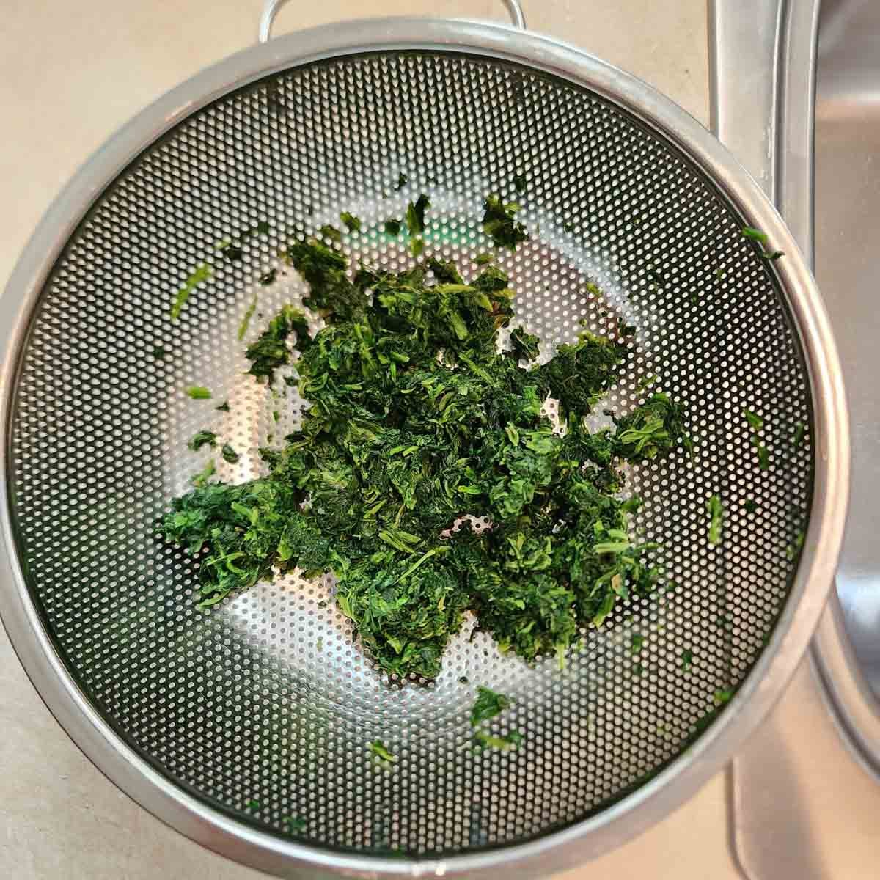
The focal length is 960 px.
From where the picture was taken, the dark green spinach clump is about 26.3 cm away.
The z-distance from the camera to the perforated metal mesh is 27.2 cm.
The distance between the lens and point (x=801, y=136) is 26.5 cm.
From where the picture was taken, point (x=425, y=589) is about 25.9 cm away.
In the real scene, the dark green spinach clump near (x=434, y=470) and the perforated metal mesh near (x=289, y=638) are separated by 6.4 cm, point to point.
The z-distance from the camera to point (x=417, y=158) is 26.1 cm.
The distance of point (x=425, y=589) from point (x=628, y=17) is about 17.8 cm.
